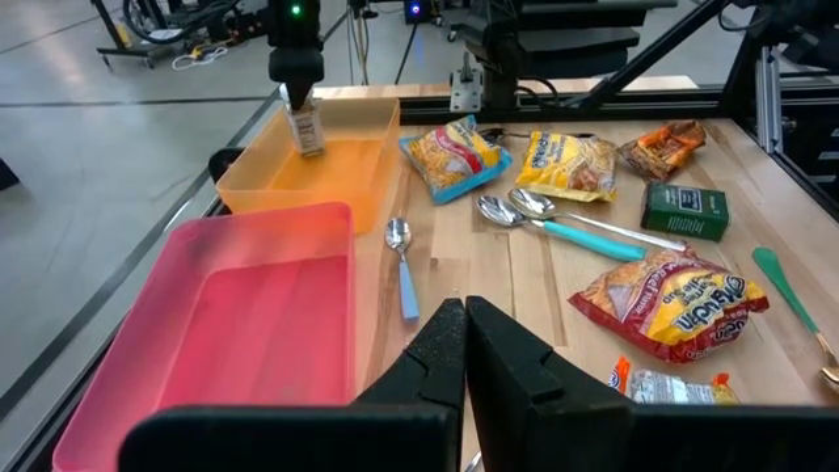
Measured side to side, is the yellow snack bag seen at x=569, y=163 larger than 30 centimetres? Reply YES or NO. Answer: NO
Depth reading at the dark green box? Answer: 45.5 centimetres
